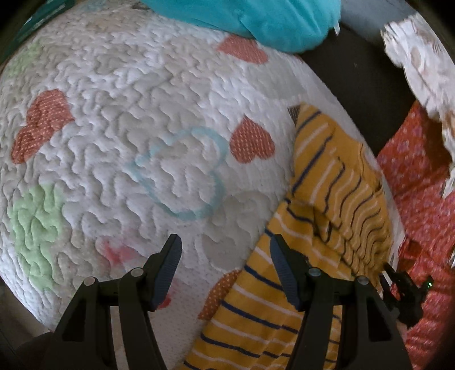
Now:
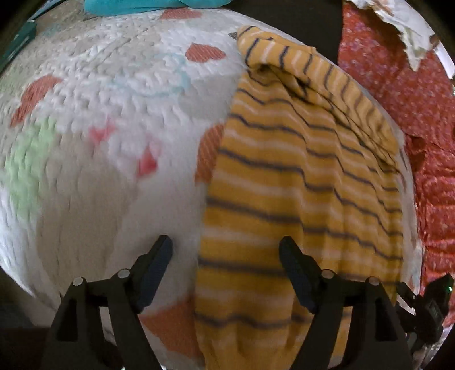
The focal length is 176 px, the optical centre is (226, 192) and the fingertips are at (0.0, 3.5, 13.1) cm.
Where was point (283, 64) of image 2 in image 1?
[328, 206]
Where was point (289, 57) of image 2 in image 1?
[337, 186]
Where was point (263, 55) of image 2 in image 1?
[313, 194]
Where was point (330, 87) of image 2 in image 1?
[356, 224]
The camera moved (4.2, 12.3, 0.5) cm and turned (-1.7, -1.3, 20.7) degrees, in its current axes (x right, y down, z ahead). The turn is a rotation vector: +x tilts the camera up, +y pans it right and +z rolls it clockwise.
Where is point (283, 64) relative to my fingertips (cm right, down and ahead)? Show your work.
Match in image 1: (328, 206)
Lens distortion: too large to triangulate
Estimated depth ~ 17.2 cm
Right of the camera ~ 7.4 cm
Down from the camera ~ -16.4 cm
Offset = (right, down, depth) - fingertips = (7.4, -16.4, 17.2) - (0.0, 3.5, 13.1) = (7.4, -19.9, 4.1) cm
Would closing now pinch that exact spot? no
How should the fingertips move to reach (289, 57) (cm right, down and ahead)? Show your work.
Match in image 1: (337, 186)
Lens distortion: too large to triangulate
Estimated depth ~ 17.4 cm
Right of the camera ~ 8.6 cm
Down from the camera ~ -18.2 cm
Offset = (right, down, depth) - fingertips = (8.6, -18.2, 17.4) - (0.0, 3.5, 13.1) = (8.6, -21.7, 4.3) cm
Would closing now pinch that exact spot? no
